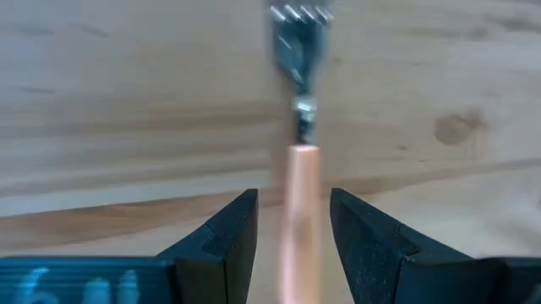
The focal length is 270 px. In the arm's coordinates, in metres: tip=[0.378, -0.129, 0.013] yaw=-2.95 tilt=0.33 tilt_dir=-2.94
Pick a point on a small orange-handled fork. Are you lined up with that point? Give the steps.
Small orange-handled fork: pixel (297, 143)
Spot straight below the gripper: (276, 178)
Offset right in the image ≈ 0.010 m
Offset up in the image ≈ 0.016 m
Image right, in the arm's axes = (cos(yaw), sin(yaw)) = (cos(-2.95), sin(-2.95)) = (-0.982, -0.190)
Image up, in the arm's axes = (-sin(yaw), cos(yaw)) = (0.190, -0.982)
Move = offset right * image right + offset up * image up = 0.010 * (-0.982, -0.190) + 0.016 * (0.190, -0.982) = (-0.007, -0.018) m
New position = tip + move = (0.378, -0.129) + (-0.007, -0.018) = (0.371, -0.147) m
Distance to move = sqrt((-0.007)^2 + (-0.018)^2) = 0.019 m
Lined up (within 0.02 m)? 0.019 < 0.02, so yes
